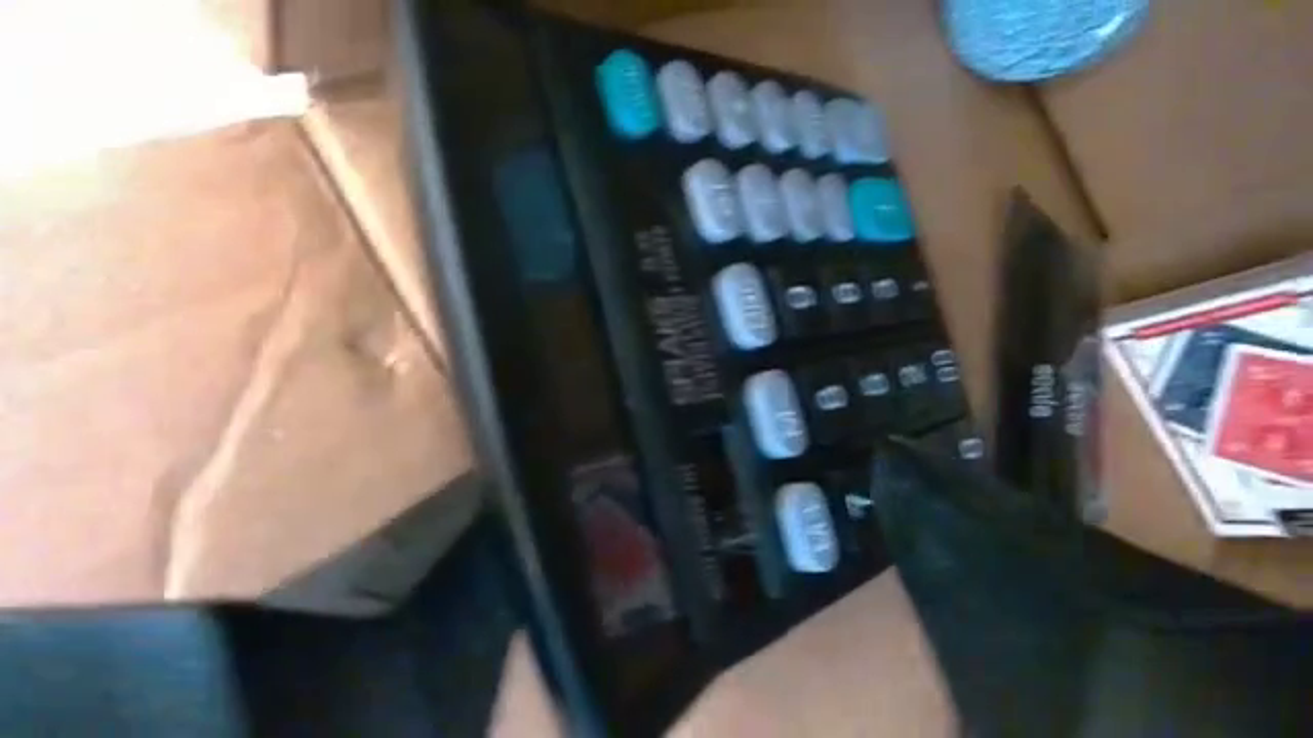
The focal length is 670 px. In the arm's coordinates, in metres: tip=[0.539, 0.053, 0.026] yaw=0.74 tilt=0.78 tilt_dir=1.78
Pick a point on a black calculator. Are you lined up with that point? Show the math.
Black calculator: at (717, 351)
Where the gripper would land if lowered vertically: (722, 484)
Offset right in the picture ≈ -0.004 m
Offset up in the picture ≈ 0.020 m
Picture right, in the arm's axes = (cos(yaw), sin(yaw)) = (cos(0.74), sin(0.74)) = (0.738, 0.674)
Picture up, in the arm's axes = (-sin(yaw), cos(yaw)) = (-0.674, 0.738)
Move = offset right × picture right + offset up × picture up = -0.004 × (0.738, 0.674) + 0.020 × (-0.674, 0.738) = (-0.016, 0.012) m
Target = tip + move = (0.539, 0.053) + (-0.016, 0.012) = (0.523, 0.065) m
Distance to move = √((-0.016)² + 0.012²) = 0.02000 m
Lined up (within 0.02 m)? 0.02000 ≥ 0.02, so no
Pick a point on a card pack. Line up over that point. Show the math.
Card pack: at (1231, 400)
Where the gripper would land if lowered vertically: (722, 484)
Offset right in the picture ≈ 0.230 m
Offset up in the picture ≈ 0.046 m
Picture right, in the arm's axes = (cos(yaw), sin(yaw)) = (cos(0.74), sin(0.74)) = (0.738, 0.674)
Picture up, in the arm's axes = (-sin(yaw), cos(yaw)) = (-0.674, 0.738)
Move = offset right × picture right + offset up × picture up = 0.230 × (0.738, 0.674) + 0.046 × (-0.674, 0.738) = (0.139, 0.189) m
Target = tip + move = (0.539, 0.053) + (0.139, 0.189) = (0.678, 0.242) m
Distance to move = √(0.139² + 0.189²) = 0.235 m
Lined up before moving (within 0.02 m)? 0.235 ≥ 0.02, so no
